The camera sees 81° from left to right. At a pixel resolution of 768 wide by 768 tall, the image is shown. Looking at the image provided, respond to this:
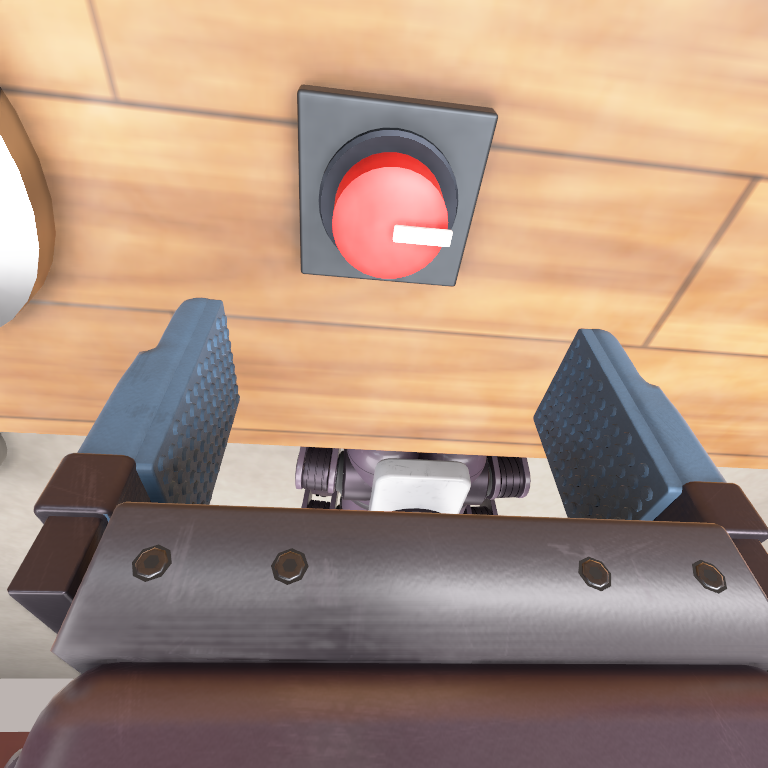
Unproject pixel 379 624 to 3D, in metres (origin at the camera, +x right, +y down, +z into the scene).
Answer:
(-0.001, 0.030, 0.056)

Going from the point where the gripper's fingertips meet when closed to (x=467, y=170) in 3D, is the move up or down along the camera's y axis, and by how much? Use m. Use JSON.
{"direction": "up", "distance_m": 0.102}

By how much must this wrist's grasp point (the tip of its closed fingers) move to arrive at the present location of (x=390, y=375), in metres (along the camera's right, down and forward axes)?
(0.001, -0.001, 0.209)

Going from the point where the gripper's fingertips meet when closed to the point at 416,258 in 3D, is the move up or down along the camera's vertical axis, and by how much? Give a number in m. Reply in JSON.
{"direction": "up", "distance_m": 0.058}

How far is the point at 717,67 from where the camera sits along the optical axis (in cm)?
20.8

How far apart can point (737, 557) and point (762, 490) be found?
260.1 centimetres

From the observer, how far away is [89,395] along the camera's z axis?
0.347 m

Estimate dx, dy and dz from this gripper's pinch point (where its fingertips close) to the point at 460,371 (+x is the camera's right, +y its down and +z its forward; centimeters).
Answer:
(5.4, -0.4, 20.8)

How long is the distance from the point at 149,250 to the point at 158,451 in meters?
0.229

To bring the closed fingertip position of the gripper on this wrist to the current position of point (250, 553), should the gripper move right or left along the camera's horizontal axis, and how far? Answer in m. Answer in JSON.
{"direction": "left", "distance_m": 0.022}

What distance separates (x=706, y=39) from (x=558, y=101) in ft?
0.213

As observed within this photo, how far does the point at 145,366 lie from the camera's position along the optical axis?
93 mm

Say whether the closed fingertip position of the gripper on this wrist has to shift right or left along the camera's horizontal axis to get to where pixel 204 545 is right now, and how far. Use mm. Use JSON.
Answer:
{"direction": "left", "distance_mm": 29}

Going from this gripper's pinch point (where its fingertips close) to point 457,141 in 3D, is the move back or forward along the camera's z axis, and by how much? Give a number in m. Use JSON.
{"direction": "forward", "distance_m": 0.084}

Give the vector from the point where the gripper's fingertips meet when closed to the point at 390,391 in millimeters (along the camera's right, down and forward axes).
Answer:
(1, 11, 221)

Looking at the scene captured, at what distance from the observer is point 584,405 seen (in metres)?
0.116

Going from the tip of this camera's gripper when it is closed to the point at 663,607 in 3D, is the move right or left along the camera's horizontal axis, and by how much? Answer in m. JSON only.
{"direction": "right", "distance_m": 0.034}

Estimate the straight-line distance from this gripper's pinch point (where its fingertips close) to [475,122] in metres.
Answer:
0.147

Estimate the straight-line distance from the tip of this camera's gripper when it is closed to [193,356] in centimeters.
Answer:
5.7

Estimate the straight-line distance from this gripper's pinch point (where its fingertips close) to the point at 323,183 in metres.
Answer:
0.137
